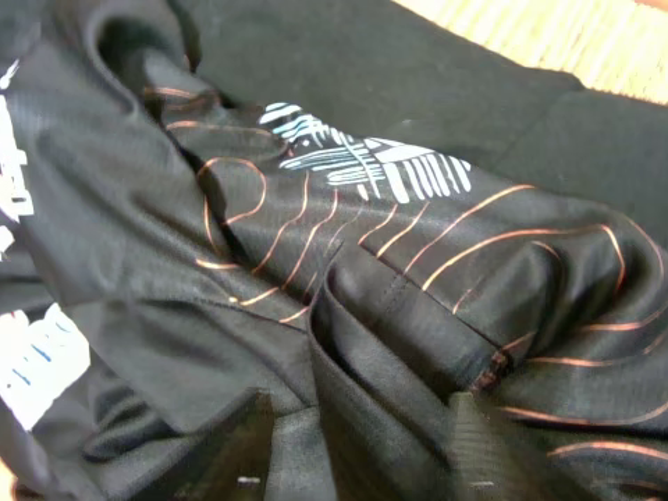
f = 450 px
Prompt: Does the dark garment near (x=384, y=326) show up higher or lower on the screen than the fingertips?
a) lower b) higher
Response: b)

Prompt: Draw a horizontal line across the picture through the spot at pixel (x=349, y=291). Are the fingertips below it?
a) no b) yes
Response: b)

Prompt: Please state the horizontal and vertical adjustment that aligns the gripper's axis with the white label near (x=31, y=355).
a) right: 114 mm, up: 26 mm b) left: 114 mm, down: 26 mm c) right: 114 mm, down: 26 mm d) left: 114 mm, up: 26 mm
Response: b)

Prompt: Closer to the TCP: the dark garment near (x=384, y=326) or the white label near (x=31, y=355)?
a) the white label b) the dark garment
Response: b)

